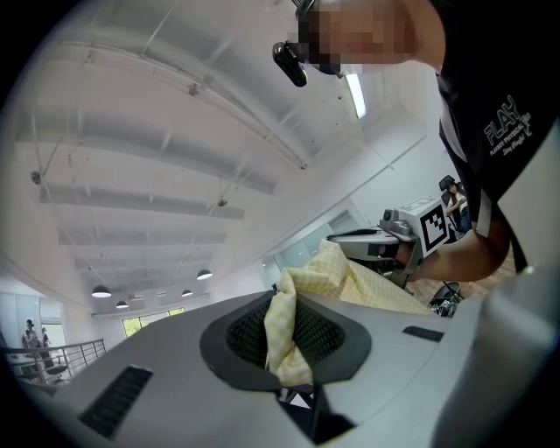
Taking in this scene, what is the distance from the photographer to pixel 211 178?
8.607ft

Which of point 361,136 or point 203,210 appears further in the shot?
point 203,210

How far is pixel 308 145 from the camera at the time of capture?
284.2 centimetres

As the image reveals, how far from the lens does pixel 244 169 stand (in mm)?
2851

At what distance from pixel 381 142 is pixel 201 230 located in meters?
5.67

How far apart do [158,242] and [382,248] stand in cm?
504.6

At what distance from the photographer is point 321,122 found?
2.33 meters

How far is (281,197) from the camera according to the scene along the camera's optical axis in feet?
12.21

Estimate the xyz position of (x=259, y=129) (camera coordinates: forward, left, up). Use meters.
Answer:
(2.003, 0.367, 1.662)

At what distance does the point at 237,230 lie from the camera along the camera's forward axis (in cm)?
468.9

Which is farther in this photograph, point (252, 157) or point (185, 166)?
point (252, 157)

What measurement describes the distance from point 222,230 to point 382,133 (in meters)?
5.67

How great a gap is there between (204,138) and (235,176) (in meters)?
1.00

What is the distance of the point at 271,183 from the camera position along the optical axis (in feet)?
12.10

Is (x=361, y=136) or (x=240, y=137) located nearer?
(x=240, y=137)

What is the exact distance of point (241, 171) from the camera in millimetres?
2688

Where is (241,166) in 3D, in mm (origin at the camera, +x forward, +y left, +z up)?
(2654, 851, 1259)
